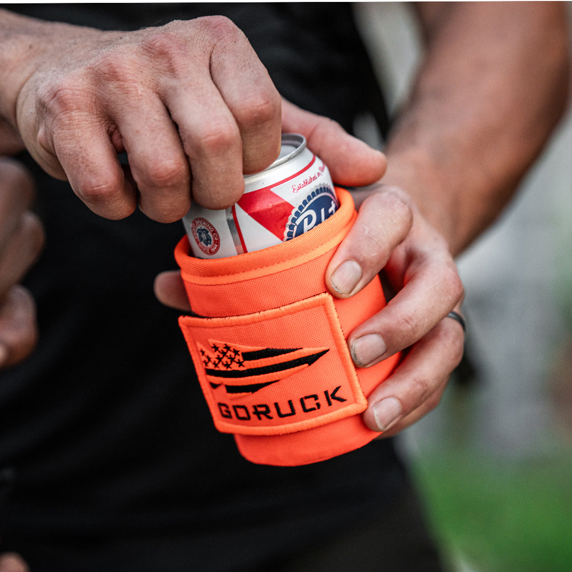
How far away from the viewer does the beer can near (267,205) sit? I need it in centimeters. 33.6 centimeters.
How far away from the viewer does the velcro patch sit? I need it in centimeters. 34.7 centimeters.
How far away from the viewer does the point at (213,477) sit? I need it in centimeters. 51.4 centimeters.
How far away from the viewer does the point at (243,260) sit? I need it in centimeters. 33.8 centimeters.
